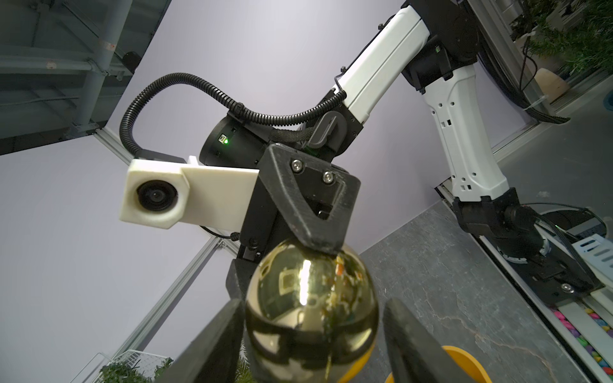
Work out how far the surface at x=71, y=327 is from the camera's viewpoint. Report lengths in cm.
48.3
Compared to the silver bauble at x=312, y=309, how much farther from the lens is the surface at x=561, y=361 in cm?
19.8
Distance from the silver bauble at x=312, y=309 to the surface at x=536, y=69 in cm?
77.5
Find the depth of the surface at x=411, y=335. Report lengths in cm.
7.1
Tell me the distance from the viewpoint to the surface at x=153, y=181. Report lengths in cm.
12.7
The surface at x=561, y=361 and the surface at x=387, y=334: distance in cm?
37.1
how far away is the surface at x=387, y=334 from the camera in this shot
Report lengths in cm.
9.2
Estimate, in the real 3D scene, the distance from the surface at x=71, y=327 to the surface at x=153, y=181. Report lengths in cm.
64.0
